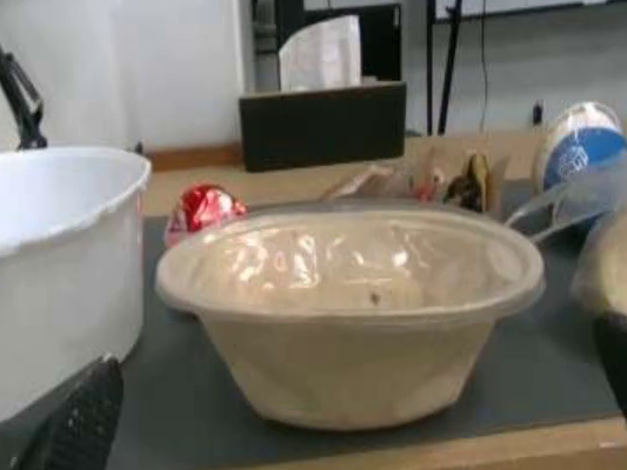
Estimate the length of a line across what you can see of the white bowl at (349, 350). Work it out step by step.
Actual span: about 13.4 cm
Opposite edges: (349, 207), (349, 429)
Span in the image = 429 - 207 = 222 px
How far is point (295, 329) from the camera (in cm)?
25.7
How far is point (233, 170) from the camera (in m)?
0.816
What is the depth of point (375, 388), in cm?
28.2
